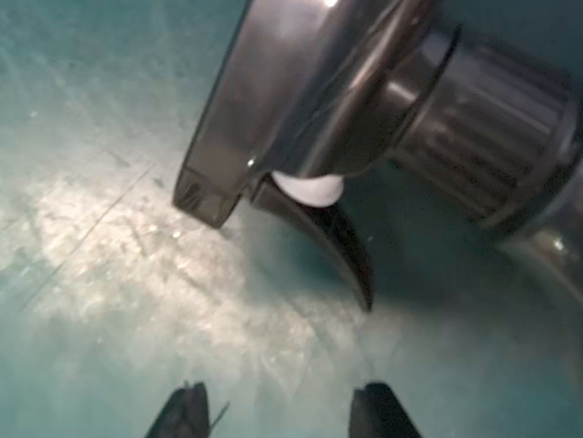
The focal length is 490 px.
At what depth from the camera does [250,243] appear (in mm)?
138

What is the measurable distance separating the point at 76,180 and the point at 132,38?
3.9 cm

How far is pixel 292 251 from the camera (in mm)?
139

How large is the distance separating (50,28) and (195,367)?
9.7cm

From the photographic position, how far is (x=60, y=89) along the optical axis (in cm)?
12.3

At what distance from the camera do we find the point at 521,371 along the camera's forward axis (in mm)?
147

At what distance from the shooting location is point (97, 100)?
0.407 ft

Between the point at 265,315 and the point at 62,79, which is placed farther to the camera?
the point at 265,315

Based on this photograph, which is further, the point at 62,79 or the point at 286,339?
the point at 286,339

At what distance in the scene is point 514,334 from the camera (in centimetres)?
14.5

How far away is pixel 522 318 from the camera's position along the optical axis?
5.65 inches

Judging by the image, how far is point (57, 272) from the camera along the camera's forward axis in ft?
0.46

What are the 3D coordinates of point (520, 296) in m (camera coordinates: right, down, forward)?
(0.062, 0.019, 0.142)

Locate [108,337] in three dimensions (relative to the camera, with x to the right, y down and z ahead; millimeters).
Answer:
(-54, 31, 145)

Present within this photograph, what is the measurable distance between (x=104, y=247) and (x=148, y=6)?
0.06 meters

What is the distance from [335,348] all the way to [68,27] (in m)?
0.11
